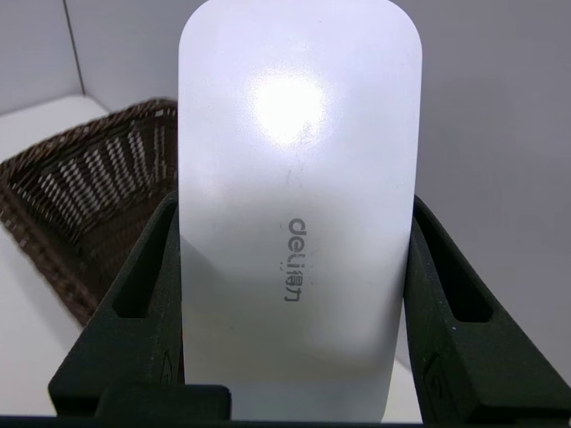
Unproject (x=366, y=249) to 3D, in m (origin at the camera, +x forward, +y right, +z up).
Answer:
(0.100, 0.020, -0.009)

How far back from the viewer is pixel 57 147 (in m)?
0.321

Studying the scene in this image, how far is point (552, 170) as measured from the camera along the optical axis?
20.4cm

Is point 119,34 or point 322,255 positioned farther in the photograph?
point 119,34

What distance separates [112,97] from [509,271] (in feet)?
1.623

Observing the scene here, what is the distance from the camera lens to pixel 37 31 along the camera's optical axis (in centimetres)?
47.2

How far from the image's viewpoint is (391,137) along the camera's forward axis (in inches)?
3.78

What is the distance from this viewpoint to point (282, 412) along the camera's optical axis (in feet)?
0.352

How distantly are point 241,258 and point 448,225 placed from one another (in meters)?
0.197

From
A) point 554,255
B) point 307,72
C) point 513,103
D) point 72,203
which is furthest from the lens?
point 72,203

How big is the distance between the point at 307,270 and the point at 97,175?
32.8cm

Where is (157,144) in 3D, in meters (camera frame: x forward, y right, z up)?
(0.395, -0.134, 0.073)

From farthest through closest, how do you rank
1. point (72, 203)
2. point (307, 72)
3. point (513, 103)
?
point (72, 203) → point (513, 103) → point (307, 72)

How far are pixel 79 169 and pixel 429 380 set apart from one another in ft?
1.151

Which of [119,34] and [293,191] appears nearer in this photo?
[293,191]

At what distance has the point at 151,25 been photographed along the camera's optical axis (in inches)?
14.89

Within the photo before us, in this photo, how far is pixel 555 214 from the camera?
8.35 inches

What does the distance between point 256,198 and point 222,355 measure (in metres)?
0.044

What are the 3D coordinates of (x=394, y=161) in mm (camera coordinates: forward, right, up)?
(97, 26, 13)

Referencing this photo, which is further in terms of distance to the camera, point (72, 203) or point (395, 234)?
point (72, 203)

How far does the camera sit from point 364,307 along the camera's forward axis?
0.103 metres

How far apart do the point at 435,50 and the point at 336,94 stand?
0.496 ft

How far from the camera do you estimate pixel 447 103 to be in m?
0.223
